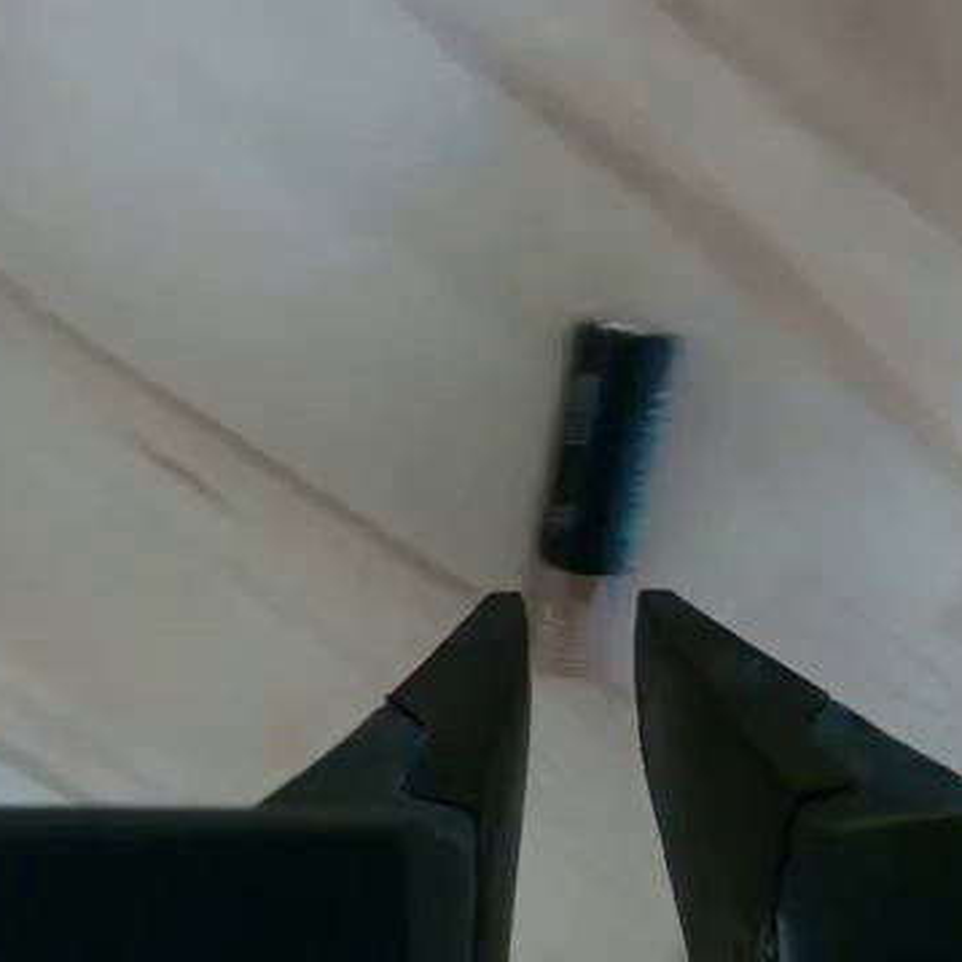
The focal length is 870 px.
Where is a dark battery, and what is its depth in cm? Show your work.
Position in the image: (619, 353)
Edge pixels: (584, 575), (625, 325)
Size in the image = √((625 - 584)² + (575 - 325)²) = 253 px
True size ≈ 3.4 cm
Depth = focal length · true size / size in the image = 870 · 3.4 / 253 = 11.7 cm
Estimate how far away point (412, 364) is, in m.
0.123
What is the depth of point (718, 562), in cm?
12.9
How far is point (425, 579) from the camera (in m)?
0.132
